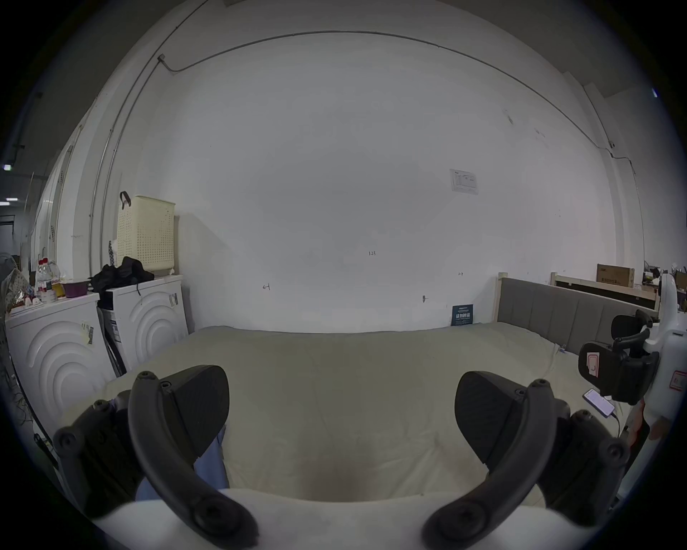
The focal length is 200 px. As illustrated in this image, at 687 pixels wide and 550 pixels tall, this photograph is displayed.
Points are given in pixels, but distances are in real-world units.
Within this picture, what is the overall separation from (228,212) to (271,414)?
1.178m

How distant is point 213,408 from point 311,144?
1.372m

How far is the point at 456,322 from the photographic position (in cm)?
123.4

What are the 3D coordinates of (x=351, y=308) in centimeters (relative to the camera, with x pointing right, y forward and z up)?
(4.5, 120.9, -20.0)

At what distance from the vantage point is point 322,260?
118.0cm

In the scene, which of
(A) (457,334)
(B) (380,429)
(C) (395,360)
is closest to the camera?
(B) (380,429)

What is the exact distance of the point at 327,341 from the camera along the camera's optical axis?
1.035 meters

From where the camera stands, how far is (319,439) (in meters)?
0.395

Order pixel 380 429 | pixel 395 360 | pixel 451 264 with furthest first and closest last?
1. pixel 451 264
2. pixel 395 360
3. pixel 380 429

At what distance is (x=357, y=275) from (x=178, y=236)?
4.303 feet

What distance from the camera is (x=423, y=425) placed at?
0.421m

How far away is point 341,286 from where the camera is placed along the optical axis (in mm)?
1197

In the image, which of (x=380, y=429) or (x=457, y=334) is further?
(x=457, y=334)

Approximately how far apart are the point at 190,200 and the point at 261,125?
729 mm

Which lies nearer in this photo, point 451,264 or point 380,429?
point 380,429

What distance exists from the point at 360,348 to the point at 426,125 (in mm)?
1511

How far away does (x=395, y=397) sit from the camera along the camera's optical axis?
0.556 metres

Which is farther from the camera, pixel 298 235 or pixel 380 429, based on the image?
pixel 298 235

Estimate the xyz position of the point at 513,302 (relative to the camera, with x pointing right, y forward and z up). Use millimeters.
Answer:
(1079, 993, -171)

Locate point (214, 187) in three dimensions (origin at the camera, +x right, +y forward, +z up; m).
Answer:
(-0.876, 1.112, 0.596)

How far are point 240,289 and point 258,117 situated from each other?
1.213 metres

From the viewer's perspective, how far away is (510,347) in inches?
28.96

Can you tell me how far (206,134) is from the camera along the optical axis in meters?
1.051
